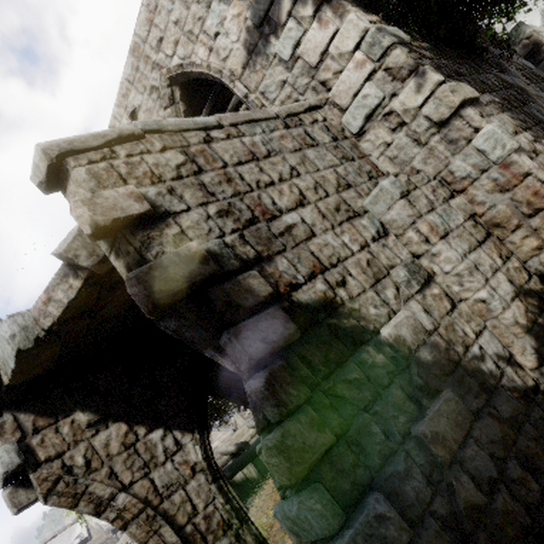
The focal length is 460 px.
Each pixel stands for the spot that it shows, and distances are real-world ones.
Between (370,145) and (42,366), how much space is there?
5728 millimetres

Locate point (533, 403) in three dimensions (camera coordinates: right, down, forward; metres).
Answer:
(2.77, 1.44, 5.27)

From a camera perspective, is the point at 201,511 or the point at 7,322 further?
the point at 201,511

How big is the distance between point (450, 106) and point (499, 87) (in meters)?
2.16

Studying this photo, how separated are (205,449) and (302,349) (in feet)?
10.5

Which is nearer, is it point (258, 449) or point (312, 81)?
point (258, 449)

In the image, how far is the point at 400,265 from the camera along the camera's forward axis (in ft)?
18.6

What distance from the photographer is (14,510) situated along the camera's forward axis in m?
4.91

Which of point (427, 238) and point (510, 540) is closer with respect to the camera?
point (510, 540)

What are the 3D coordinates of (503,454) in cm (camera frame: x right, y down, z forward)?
(211, 172, 447)

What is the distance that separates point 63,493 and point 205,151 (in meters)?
4.46

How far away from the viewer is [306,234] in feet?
17.3

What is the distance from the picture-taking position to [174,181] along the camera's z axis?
185 inches

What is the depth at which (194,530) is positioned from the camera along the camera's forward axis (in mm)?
5634

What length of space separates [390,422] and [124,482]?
3572mm

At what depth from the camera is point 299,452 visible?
3301 millimetres

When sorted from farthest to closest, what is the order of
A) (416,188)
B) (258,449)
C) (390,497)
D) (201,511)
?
(416,188) → (201,511) → (390,497) → (258,449)

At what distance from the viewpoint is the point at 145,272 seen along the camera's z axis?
3.64 m

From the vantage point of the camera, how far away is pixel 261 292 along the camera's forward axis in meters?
4.17

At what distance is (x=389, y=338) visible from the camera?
188 inches

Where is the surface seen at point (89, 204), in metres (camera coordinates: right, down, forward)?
(-1.58, -0.58, 3.76)

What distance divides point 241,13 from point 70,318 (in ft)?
20.0

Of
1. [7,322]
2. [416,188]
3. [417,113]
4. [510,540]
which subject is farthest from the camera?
[417,113]
